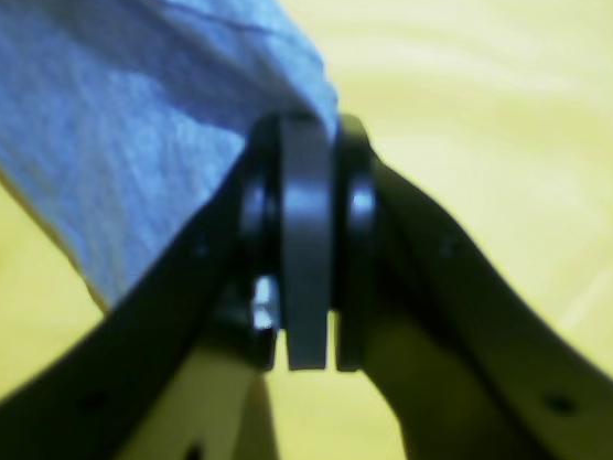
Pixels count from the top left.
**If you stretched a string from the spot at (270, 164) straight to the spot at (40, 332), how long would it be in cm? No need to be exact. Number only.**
16

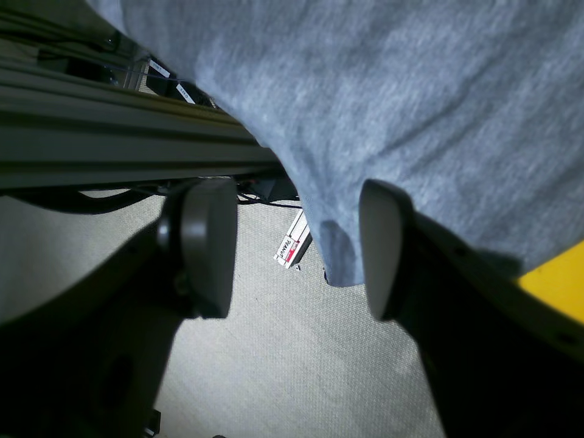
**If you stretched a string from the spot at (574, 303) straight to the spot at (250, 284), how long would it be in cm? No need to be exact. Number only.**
111

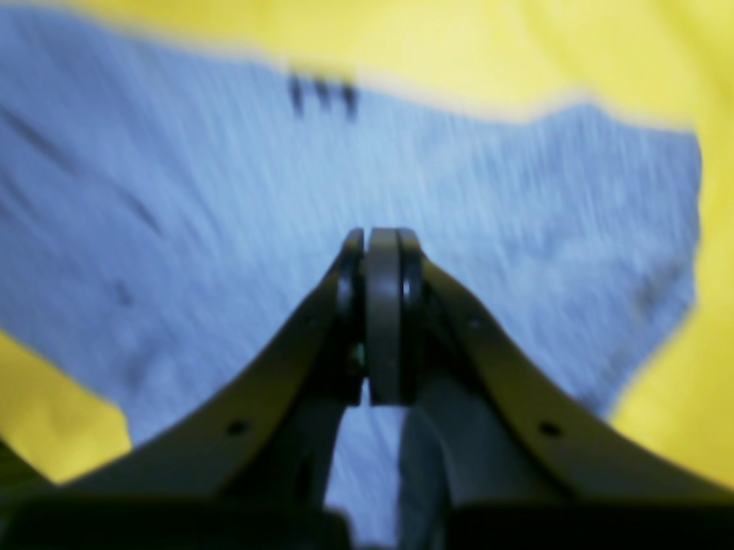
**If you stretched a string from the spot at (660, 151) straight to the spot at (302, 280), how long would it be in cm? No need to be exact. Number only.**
19

